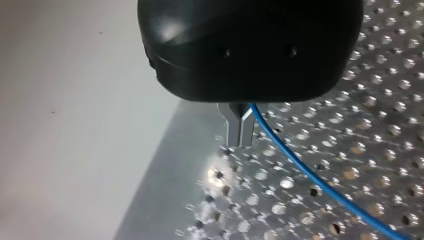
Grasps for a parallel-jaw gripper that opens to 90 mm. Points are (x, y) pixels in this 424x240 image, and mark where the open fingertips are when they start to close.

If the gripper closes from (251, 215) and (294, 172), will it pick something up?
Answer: No

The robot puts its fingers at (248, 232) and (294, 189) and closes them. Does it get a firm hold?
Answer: No

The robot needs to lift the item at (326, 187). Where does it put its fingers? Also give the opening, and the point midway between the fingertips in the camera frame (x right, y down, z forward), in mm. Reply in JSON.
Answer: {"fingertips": [[294, 185], [320, 159]], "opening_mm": 28, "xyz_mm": [67, 32, 223]}

